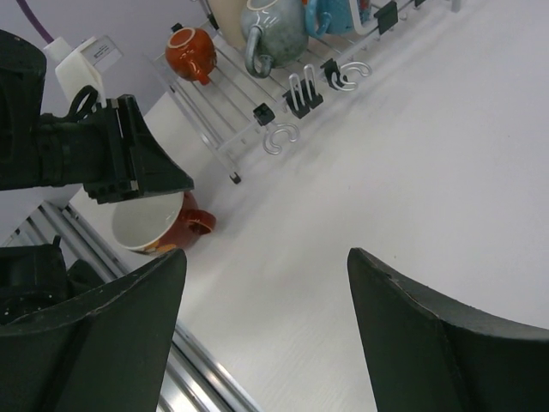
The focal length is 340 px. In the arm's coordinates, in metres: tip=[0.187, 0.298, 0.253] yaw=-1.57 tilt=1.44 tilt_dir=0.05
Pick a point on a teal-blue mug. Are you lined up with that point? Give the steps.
Teal-blue mug: pixel (332, 15)
Spot straight below the gripper: (354, 344)
Offset right in the picture ≈ 0.039 m, after correcting for the viewing angle (in raw pixels, the point is left of the landing spot)
Offset up in the picture ≈ 0.417 m
Picture right, in the arm's axes = (cos(yaw), sin(yaw)) = (cos(-1.57), sin(-1.57)) = (0.001, -1.000)
Picture up, in the arm's axes = (-sin(yaw), cos(yaw)) = (1.000, 0.001)
Move = offset right × picture right + offset up × picture up = 0.039 × (0.001, -1.000) + 0.417 × (1.000, 0.001) = (0.417, -0.039) m
New position = tip + move = (0.187, 0.298) + (0.417, -0.039) = (0.604, 0.259) m
Length of the move = √(0.417² + (-0.039)²) = 0.419 m
Lined up (within 0.02 m)? 0.419 ≥ 0.02, so no
